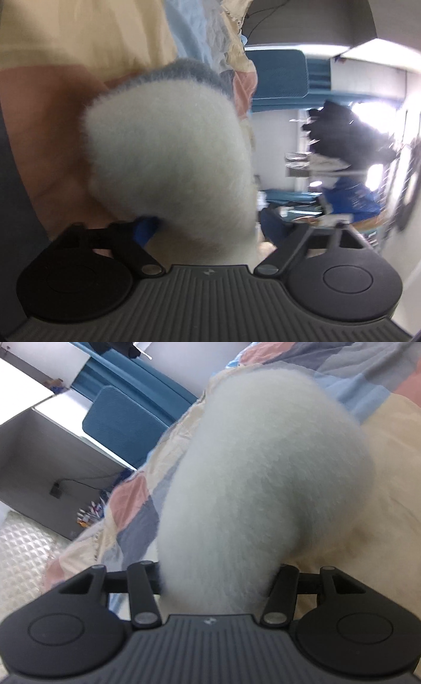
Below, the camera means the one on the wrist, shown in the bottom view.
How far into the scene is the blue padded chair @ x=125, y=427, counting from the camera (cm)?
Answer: approx. 119.0 centimeters
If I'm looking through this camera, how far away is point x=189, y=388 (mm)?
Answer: approx. 1843 millimeters
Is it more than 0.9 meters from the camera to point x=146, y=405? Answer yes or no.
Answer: yes
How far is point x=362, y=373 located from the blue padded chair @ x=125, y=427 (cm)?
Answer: approx. 127.6 centimeters
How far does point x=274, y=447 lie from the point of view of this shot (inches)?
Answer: approx. 3.2 inches
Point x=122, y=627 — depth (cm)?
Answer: approx. 5.2 centimeters
